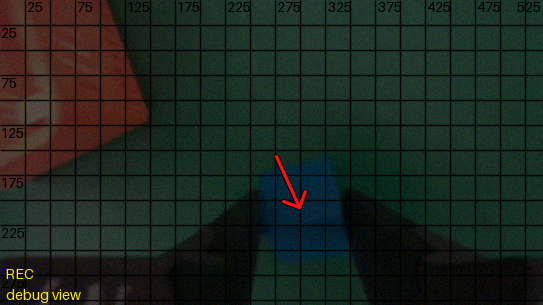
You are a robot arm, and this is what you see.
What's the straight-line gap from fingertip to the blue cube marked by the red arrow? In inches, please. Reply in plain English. 0.6 inches in a straight line.
